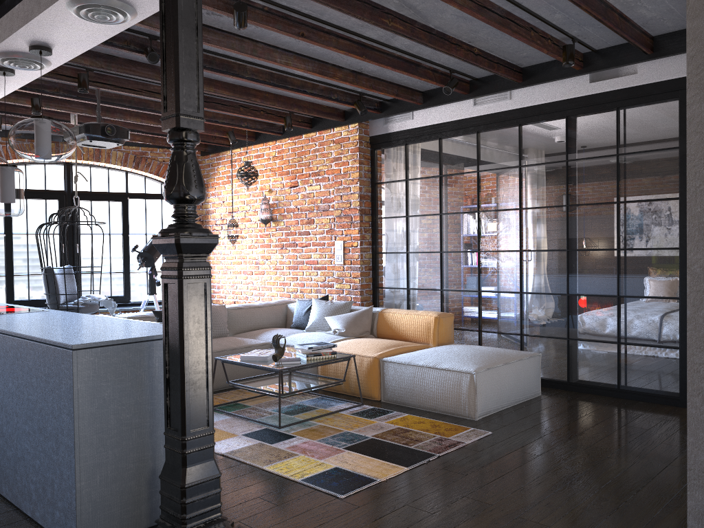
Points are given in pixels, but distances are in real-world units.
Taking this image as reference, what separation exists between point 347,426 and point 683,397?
2.54 metres

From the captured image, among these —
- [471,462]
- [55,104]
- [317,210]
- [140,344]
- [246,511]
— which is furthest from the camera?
[317,210]

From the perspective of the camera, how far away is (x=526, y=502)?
288 centimetres

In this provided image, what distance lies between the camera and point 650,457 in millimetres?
3474

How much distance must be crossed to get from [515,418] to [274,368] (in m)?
1.74

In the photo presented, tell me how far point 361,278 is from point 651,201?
2929 mm

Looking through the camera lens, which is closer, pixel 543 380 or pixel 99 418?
pixel 99 418

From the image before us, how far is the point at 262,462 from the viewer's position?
136 inches

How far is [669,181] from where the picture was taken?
4.59m

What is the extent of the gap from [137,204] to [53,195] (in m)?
37.9

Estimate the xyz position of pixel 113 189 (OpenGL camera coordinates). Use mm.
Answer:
(-16890, 5553, -43102)

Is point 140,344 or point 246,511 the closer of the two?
point 140,344

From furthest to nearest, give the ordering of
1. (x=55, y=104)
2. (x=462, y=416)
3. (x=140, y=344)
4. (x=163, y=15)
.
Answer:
(x=55, y=104) → (x=462, y=416) → (x=140, y=344) → (x=163, y=15)

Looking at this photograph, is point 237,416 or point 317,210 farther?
point 317,210

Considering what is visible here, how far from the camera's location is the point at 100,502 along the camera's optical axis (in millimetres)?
2474

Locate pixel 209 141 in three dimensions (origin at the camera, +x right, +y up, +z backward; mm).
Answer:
(-1803, 1592, -7703)

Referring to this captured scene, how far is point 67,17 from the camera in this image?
3122 millimetres

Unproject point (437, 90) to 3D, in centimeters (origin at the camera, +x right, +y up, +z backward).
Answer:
(80, 166, -571)

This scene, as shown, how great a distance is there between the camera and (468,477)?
3.20 meters

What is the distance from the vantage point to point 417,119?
6142 millimetres

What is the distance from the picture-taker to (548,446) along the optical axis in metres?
3.69

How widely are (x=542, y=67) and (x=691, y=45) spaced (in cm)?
423

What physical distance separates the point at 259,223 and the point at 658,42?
481 centimetres
